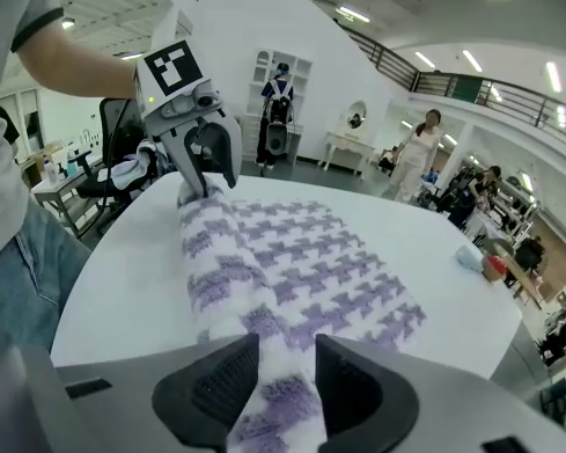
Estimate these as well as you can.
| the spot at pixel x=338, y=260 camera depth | 26.6 cm |
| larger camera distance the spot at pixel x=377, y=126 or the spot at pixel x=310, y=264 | The spot at pixel x=377, y=126 |
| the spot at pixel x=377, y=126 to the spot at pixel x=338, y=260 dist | 448.3 cm |
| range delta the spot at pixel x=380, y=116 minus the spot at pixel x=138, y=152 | 238.7 cm |
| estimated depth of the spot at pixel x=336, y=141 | 345.9 cm |
